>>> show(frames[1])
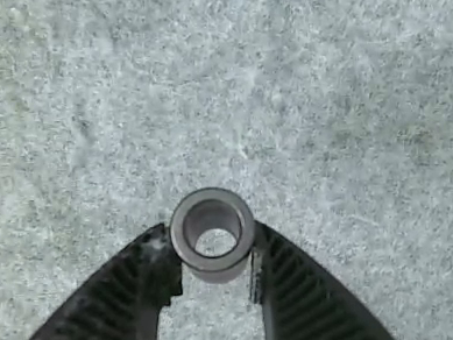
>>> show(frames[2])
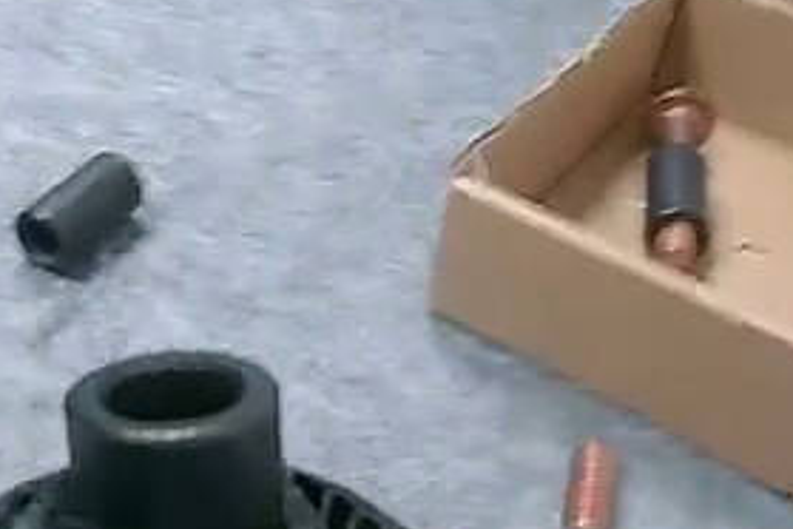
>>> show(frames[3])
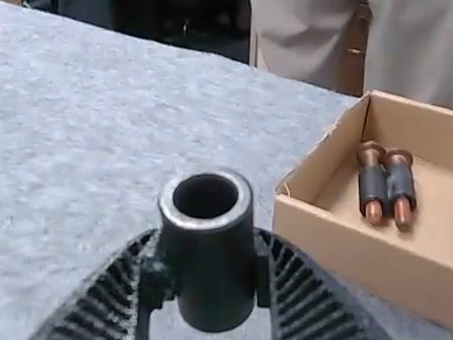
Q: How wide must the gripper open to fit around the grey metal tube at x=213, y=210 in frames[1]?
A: 0.020m
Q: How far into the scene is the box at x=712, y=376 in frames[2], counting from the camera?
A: 0.281m
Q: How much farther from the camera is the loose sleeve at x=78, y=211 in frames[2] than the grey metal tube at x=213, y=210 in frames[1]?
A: 0.190m
